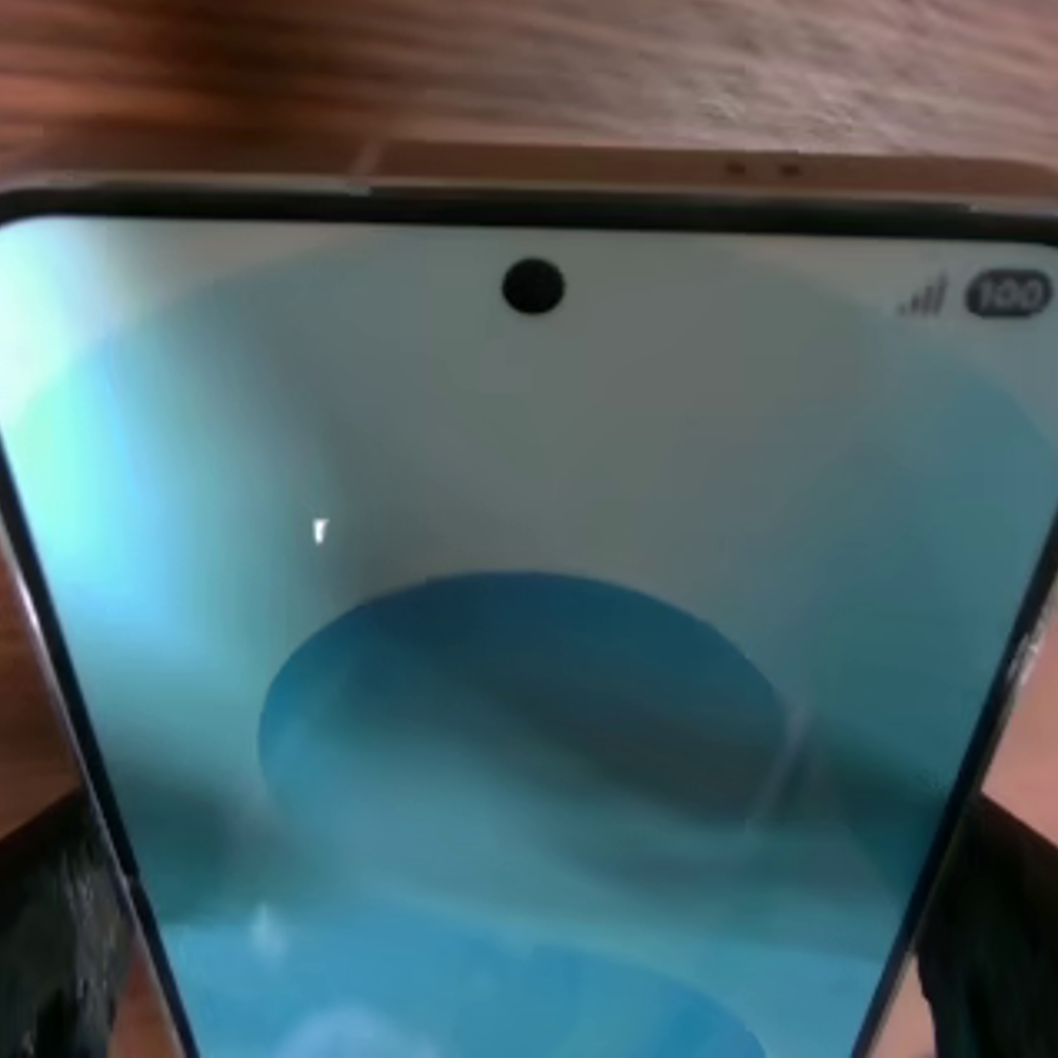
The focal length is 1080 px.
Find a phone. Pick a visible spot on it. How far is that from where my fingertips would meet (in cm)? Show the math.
Where the fingertips would meet: pixel (522, 844), depth: about 9.5 cm
Phone: pixel (543, 460), depth: about 6.2 cm
Forward = object depth - fingertip depth = 6.2 - 9.5 = -3.3 cm
Right of the fingertips: about 0.2 cm
Down from the fingertips: about -3.4 cm
Distance = sqrt(forward^2 + right^2 + down^2) = sqrt((-3.3)^2 + 0.2^2 + (-3.4)^2) = 4.7 cm
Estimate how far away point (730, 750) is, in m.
0.077
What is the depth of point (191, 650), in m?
0.070
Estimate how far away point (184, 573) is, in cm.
6.6
